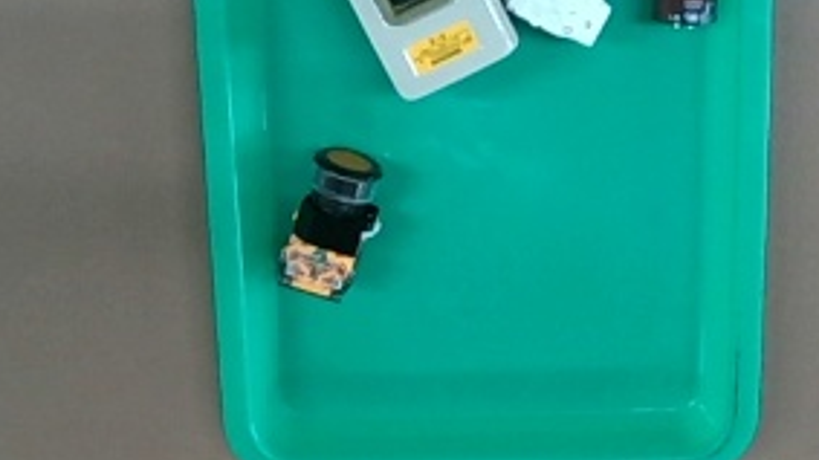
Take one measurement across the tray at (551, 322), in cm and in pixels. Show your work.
Actual span ~ 26.3 cm
Edges: (207, 147), (769, 138)
Apparent span = sqrt((769 - 207)**2 + (147 - 138)**2) = 562 px
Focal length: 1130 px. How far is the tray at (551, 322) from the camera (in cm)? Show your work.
Depth = focal length * actual span / apparent span = 1130 * 26.3 / 562 = 52.9 cm
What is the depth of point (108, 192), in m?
0.56
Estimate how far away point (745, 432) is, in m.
0.55
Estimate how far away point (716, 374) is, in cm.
56.4
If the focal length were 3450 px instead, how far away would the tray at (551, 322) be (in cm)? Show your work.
Depth = focal length * actual span / apparent span = 3450 * 26.3 / 562 = 161.5 cm
